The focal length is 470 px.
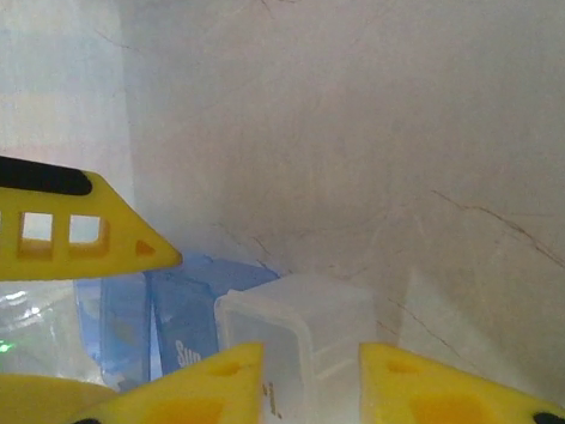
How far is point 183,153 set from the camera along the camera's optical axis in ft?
0.483

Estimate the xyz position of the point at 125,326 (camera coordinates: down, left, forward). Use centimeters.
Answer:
(3.2, 4.4, 13.7)

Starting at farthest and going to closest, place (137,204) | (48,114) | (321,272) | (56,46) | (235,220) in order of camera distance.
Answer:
(48,114), (56,46), (137,204), (235,220), (321,272)

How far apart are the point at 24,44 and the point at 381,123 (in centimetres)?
22.4

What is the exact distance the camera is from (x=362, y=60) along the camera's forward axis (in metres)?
0.093

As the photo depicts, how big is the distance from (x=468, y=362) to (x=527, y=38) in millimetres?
57

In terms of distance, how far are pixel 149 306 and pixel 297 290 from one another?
0.048 meters

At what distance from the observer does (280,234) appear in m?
0.120

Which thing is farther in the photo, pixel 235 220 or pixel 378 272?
pixel 235 220

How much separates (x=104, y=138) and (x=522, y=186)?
6.30 inches

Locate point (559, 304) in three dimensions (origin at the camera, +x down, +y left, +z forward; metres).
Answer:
(0.015, -0.044, 0.073)

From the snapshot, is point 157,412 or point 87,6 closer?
point 157,412

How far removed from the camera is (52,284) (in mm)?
271

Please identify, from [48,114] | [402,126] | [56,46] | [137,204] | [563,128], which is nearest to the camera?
[563,128]

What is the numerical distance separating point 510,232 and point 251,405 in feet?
0.162

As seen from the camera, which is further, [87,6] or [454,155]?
[87,6]

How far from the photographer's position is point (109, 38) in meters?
0.172

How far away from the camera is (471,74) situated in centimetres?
7.7

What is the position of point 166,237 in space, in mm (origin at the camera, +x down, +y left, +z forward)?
(9, 39, 163)

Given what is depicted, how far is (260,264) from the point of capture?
0.128 metres

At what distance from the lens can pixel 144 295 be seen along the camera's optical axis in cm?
13.0

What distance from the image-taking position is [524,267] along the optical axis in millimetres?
76
